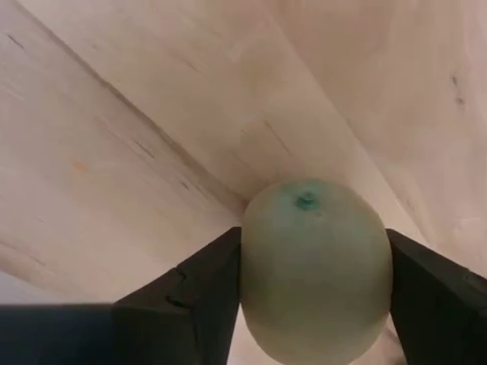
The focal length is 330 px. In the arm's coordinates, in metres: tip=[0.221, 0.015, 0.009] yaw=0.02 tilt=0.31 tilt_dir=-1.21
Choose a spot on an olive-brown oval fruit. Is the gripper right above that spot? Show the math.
Olive-brown oval fruit: pixel (316, 269)
Going straight down, the gripper lands at: (318, 240)
Offset right in the picture ≈ -0.006 m
Offset up in the picture ≈ 0.014 m, after correcting for the viewing angle (in raw pixels, the point is below the landing spot)
Picture right, in the arm's axes = (cos(yaw), sin(yaw)) = (cos(0.02), sin(0.02)) = (1.000, 0.020)
Picture up, in the arm's axes = (-sin(yaw), cos(yaw)) = (-0.020, 1.000)
Move = offset right · picture right + offset up · picture up = -0.006 · (1.000, 0.020) + 0.014 · (-0.020, 1.000) = (-0.006, 0.014) m
New position = tip + move = (0.221, 0.015) + (-0.006, 0.014) = (0.215, 0.029) m
Length of the move = √((-0.006)² + 0.014²) = 0.015 m
Lined up (within 0.02 m)? 0.015 < 0.02, so yes
